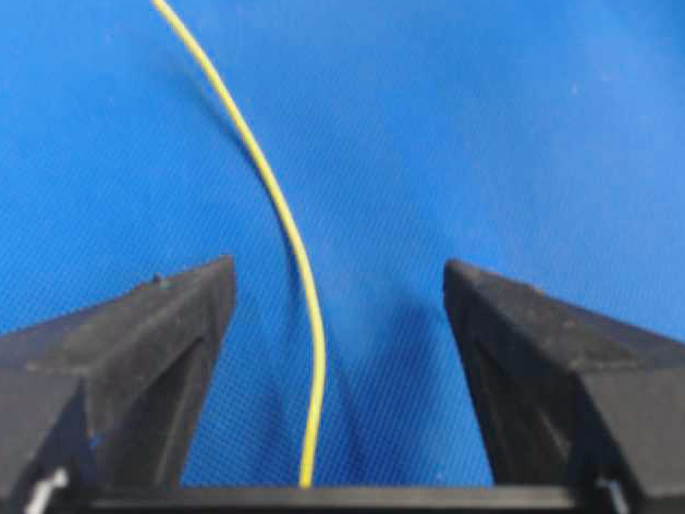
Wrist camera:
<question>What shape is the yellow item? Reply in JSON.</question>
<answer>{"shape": "long, thin and curved"}</answer>
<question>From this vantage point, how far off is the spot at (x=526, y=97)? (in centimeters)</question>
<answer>About 19.9 centimeters from the camera.</answer>
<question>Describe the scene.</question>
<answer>A thin yellow strand, like a wire or cord, curves across a blue textured surface. Two dark gripper fingers reach in from the lower left and right, with a dark bar along the bottom edge.</answer>
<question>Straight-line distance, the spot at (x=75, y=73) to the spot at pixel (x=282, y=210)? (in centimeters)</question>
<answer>Around 6.5 centimeters, point to point.</answer>
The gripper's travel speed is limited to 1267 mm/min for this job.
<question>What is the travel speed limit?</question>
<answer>The travel speed limit is 1267 mm/min.</answer>
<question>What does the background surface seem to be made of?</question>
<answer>It seems to be made of woven fabric.</answer>
